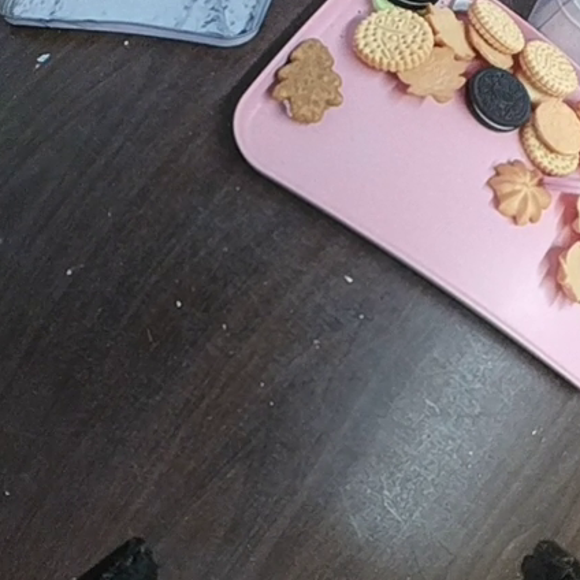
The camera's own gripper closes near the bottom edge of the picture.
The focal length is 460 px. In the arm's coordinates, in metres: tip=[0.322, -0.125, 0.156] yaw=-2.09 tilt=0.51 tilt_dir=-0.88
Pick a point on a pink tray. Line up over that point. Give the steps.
Pink tray: pixel (398, 163)
Going straight down, the gripper lands at: (285, 446)
Gap right in the image ~ 0.061 m
Gap up in the image ~ 0.161 m
Image right, in the arm's axes = (cos(yaw), sin(yaw)) = (cos(-2.09), sin(-2.09)) = (-0.496, -0.868)
Image up, in the arm's axes = (-sin(yaw), cos(yaw)) = (0.868, -0.496)
Move = gap right * image right + gap up * image up = 0.061 * (-0.496, -0.868) + 0.161 * (0.868, -0.496) = (0.109, -0.133) m
New position = tip + move = (0.322, -0.125) + (0.109, -0.133) = (0.431, -0.258) m
Distance to move = sqrt(0.109**2 + (-0.133)**2) = 0.172 m
Lined up before moving (within 0.02 m)? 0.172 >= 0.02, so no
